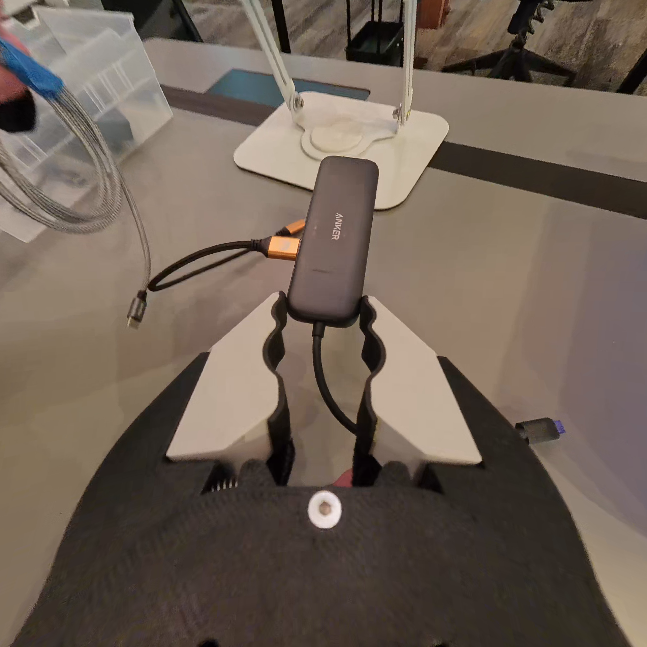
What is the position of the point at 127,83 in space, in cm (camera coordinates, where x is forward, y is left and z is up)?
(33.8, 24.4, 30.0)

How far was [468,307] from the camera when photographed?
221 millimetres

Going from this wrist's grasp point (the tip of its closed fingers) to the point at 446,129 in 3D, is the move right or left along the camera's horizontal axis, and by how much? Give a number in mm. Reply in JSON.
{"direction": "right", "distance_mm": 141}

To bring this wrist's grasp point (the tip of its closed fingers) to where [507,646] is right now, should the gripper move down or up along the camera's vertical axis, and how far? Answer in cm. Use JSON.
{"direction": "down", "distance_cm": 5.8}

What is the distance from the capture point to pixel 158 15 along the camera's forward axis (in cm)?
98.3

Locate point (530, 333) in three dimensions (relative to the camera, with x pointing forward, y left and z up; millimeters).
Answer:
(206, -157, -7)

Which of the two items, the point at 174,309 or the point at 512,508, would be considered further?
the point at 174,309

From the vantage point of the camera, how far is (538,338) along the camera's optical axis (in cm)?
20.4

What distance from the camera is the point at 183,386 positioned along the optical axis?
0.080 metres

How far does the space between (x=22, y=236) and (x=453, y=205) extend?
48.5cm

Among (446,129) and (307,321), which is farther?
(446,129)

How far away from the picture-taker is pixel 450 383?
0.268 ft

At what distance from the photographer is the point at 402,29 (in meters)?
1.714

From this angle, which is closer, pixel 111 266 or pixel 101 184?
pixel 101 184

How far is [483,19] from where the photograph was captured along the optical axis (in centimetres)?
187.4

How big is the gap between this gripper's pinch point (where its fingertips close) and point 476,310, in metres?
0.141

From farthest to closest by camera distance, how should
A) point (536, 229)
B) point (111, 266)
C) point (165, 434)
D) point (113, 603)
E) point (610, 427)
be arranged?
1. point (111, 266)
2. point (536, 229)
3. point (610, 427)
4. point (165, 434)
5. point (113, 603)

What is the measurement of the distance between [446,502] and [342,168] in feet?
0.611

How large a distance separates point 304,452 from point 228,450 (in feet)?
0.465

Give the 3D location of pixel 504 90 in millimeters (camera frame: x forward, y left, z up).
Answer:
(335, -224, 288)

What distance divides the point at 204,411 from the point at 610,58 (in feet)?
8.726

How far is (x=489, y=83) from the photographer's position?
0.345m

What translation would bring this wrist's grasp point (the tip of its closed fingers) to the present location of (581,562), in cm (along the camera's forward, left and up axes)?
(-10.6, -4.4, -5.6)

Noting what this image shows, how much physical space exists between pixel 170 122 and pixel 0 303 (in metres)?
0.319

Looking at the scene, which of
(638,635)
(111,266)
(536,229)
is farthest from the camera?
(111,266)

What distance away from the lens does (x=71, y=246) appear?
1.028ft

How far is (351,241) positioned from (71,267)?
1.072 ft
